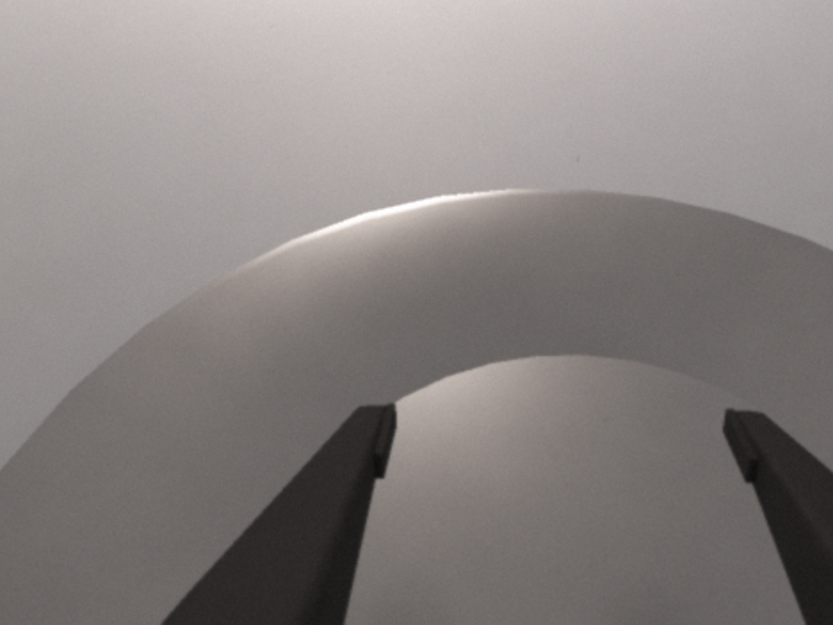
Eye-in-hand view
Prompt: Before grasping the plate near (536, 426), what lateral and vertical alignment move is needed?
Response: 0.3 centimetres to the left and 3.1 centimetres down.

Prompt: Before grasping the spot at pixel (269, 86), what lateral and vertical alignment move is needed?
Response: 10.1 centimetres to the left and 2.9 centimetres up.

Prompt: Before grasping the spot at pixel (622, 43), what lateral and vertical alignment move is needed?
Response: 3.9 centimetres to the right and 4.0 centimetres up.

